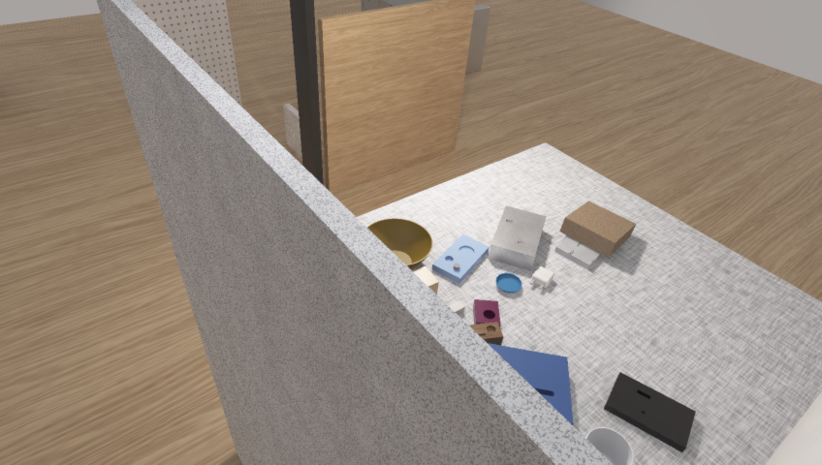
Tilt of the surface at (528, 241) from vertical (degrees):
89
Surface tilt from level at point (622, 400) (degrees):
0
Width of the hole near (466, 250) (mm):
36
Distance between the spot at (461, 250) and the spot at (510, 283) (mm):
135
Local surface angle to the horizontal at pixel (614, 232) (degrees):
8
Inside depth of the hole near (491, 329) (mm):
7
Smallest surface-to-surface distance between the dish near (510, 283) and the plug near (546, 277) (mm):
18
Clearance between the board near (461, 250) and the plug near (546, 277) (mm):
120
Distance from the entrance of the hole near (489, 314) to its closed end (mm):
18
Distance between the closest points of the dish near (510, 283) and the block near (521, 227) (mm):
39
